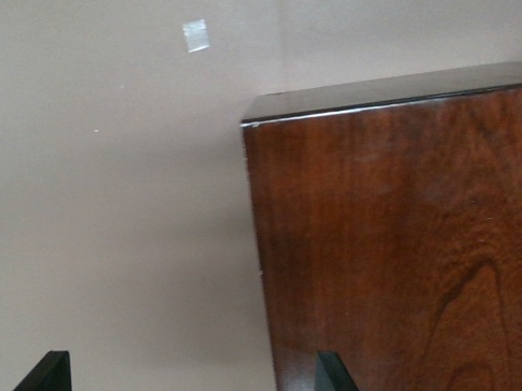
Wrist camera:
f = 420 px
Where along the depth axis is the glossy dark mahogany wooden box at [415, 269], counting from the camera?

About 11.6 inches from the camera.

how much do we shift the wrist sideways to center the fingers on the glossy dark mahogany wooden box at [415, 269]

Best guess: 5.9 inches to the right.

